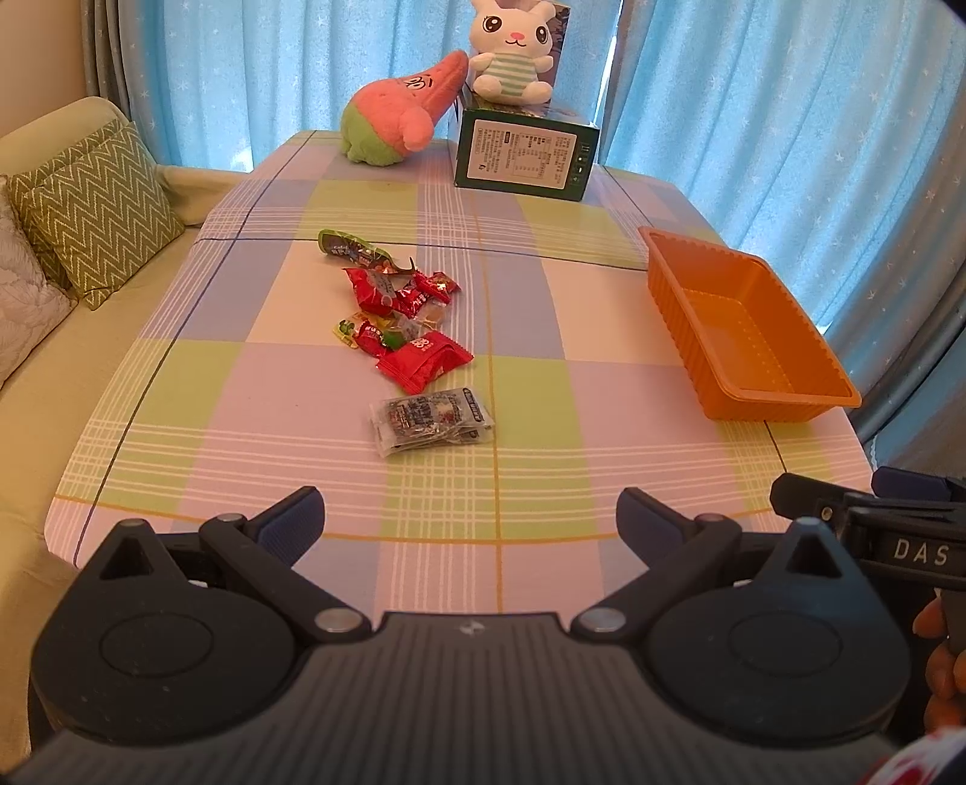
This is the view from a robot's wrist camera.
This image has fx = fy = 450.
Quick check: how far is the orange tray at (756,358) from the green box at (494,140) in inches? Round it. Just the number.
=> 18
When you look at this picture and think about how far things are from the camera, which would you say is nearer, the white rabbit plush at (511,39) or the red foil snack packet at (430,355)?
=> red foil snack packet
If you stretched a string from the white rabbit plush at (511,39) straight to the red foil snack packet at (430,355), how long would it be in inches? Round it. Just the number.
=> 19
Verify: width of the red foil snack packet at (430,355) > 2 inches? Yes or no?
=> no
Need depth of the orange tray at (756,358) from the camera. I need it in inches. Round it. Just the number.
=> 19
